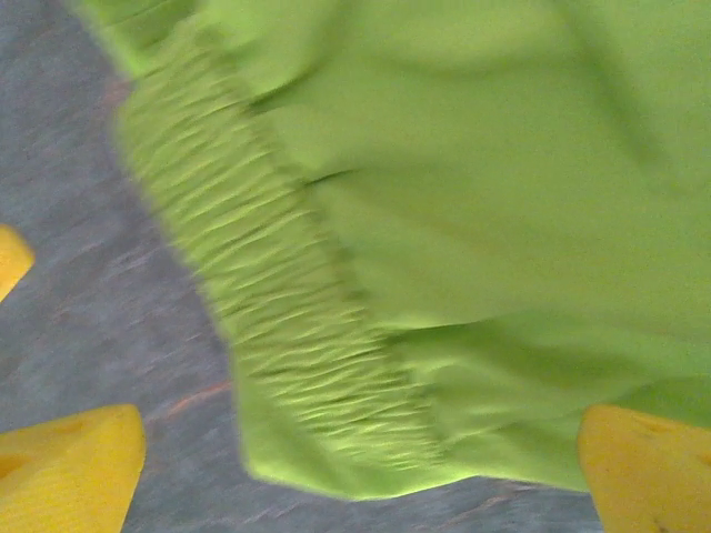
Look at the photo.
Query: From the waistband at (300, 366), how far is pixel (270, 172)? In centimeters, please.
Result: 6.1
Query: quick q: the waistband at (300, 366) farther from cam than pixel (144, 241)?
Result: No.
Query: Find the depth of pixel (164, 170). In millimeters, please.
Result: 136
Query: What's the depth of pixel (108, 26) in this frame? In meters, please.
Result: 0.191
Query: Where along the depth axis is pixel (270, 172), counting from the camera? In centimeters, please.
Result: 12.9
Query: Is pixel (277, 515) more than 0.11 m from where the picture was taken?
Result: Yes.
